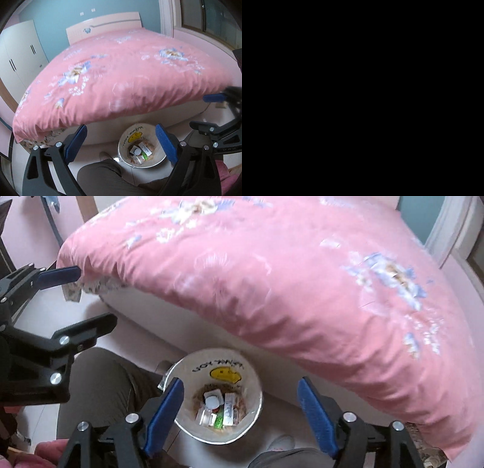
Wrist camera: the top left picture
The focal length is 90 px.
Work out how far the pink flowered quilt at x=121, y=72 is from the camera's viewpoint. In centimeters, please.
34.8 cm.
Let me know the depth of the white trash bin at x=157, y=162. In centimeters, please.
35.1 cm.
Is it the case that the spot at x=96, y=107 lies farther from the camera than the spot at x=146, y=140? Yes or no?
No.
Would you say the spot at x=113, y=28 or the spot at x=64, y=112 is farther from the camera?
The spot at x=113, y=28.
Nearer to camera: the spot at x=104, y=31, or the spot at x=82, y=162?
The spot at x=82, y=162.
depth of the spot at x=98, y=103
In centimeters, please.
27.6 cm.
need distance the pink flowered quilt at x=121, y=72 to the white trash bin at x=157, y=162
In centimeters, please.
44.5 cm.
